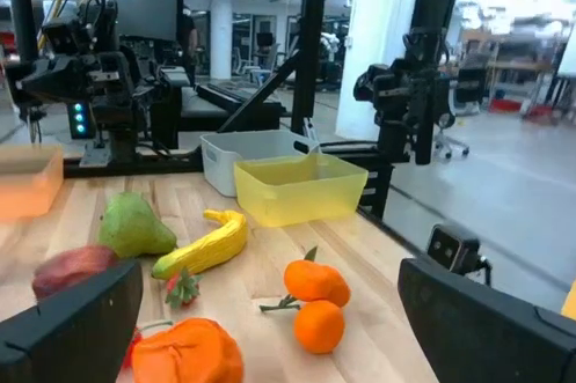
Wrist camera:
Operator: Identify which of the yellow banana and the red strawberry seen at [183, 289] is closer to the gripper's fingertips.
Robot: the red strawberry
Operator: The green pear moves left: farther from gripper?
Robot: yep
